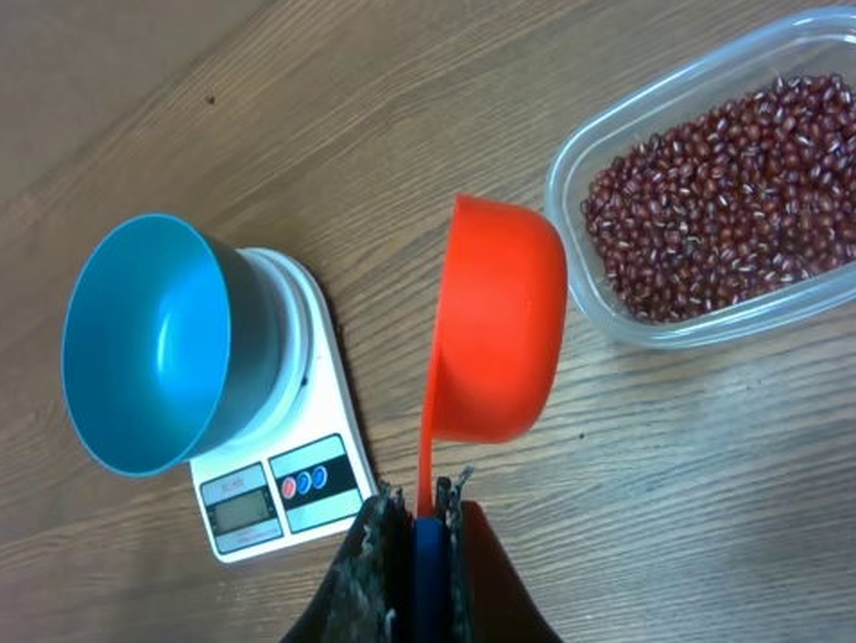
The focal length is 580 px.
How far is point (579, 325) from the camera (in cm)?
34.3
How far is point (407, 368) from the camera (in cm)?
39.4
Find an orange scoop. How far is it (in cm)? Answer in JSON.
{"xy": [500, 323], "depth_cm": 11.0}
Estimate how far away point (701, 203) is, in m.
0.280
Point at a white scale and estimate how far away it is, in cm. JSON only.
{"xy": [285, 482], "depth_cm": 40.6}
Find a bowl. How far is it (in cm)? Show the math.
Position in the image: (849, 42)
Opposite edges: (697, 59), (823, 311)
Span in pixels = √((823 − 697)² + (311 − 59)²) = 282 px
True span ≈ 12.2 cm
Distance from the camera = focal length × true span ÷ span in pixels = 580 × 12.2 ÷ 282 = 25.1 cm
